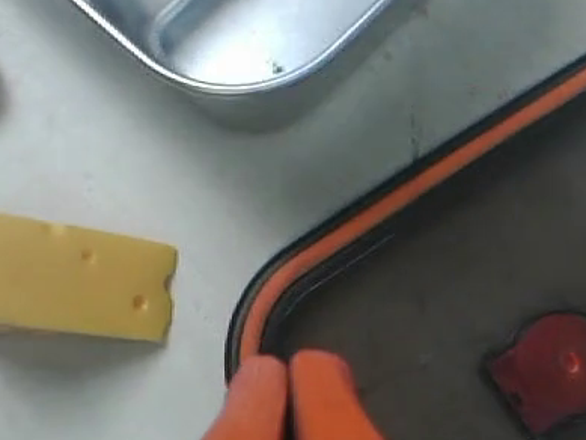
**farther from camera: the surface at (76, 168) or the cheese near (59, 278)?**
surface at (76, 168)

